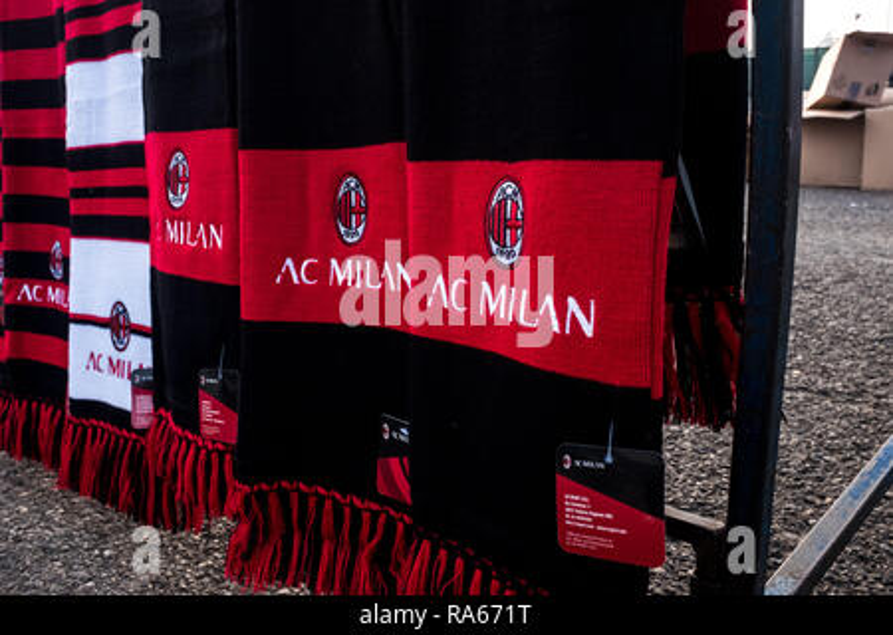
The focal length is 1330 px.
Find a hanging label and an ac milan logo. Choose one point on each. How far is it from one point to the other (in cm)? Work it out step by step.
Hanging label: pixel (610, 505), depth ~ 90.7 cm
Ac milan logo: pixel (505, 223), depth ~ 97.7 cm
Gap across the image ~ 20.9 cm
Depth gap = 97.7 - 90.7 = 7.0 cm
Distance = sqrt(gap across the image**2 + depth gap**2) = sqrt(20.9**2 + 7.0**2) = 22.0 cm
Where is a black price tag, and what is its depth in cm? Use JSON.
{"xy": [393, 461], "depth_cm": 109.5}
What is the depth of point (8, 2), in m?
1.57
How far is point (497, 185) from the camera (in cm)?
98.1
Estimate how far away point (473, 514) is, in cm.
101.4
